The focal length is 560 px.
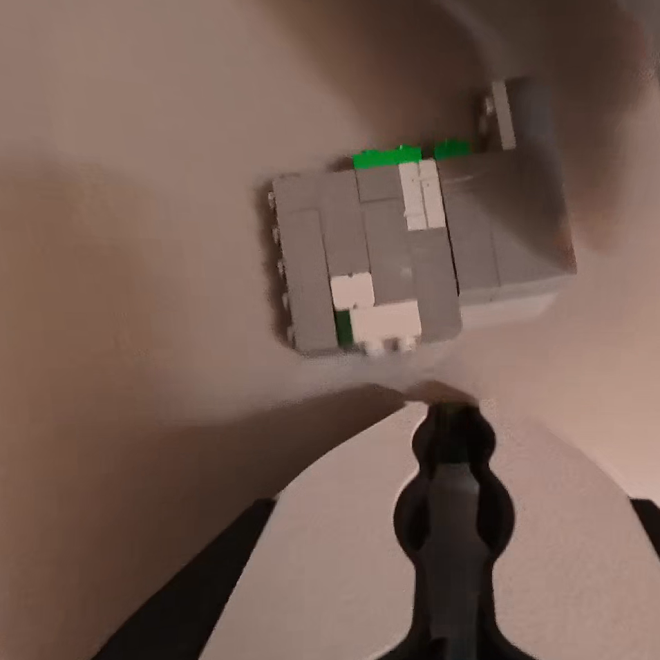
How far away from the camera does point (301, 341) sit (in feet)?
0.449

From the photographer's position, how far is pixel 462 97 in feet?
0.524

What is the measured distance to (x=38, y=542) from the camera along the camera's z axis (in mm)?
153

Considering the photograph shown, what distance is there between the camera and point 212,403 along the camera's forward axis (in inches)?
6.05

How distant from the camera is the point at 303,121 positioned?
16.5 cm

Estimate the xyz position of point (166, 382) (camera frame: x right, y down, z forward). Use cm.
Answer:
(-4.0, 1.6, 15.6)

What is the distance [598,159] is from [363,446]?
10.5cm

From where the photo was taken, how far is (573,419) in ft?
0.452

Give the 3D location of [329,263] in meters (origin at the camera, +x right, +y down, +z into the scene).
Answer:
(0.002, -0.014, 0.140)

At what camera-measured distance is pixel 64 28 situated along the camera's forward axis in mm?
178

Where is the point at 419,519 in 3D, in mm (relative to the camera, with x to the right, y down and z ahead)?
(16, 35, 97)

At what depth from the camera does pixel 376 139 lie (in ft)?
0.528

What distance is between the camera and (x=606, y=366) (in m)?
0.139
